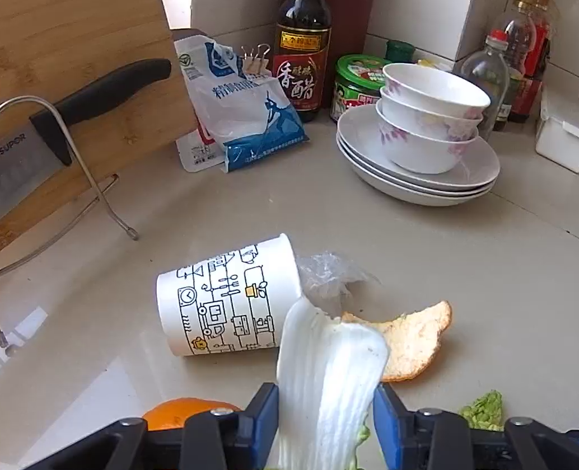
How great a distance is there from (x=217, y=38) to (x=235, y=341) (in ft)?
1.34

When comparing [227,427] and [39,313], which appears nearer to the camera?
[227,427]

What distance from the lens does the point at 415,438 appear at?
9.4 cm

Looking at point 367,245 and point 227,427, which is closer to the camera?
point 227,427

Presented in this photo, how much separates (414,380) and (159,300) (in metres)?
0.17

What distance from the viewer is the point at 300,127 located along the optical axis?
0.46 m

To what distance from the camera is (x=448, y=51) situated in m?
0.52

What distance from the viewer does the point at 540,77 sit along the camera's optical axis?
61.1 centimetres

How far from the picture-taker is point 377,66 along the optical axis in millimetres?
514

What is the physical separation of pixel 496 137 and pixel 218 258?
527mm

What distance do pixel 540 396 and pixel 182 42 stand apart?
449mm

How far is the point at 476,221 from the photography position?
0.40m

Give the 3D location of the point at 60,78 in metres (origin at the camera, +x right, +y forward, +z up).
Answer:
(-0.175, 0.268, 0.124)

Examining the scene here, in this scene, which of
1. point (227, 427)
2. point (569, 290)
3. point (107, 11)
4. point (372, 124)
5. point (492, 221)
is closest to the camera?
point (227, 427)

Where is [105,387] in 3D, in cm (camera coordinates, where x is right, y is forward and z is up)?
(-11.9, 23.4, -9.2)

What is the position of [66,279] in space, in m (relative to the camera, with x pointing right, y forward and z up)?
(-0.179, 0.300, -0.030)

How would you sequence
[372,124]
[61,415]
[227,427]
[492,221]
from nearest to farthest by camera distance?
[227,427] → [61,415] → [492,221] → [372,124]

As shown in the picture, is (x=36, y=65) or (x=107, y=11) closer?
(x=36, y=65)

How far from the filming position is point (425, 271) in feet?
1.11

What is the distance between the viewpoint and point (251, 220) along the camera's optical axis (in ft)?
1.21

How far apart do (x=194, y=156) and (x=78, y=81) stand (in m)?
0.17

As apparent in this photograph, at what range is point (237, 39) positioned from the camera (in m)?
0.52

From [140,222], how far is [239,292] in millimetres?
173
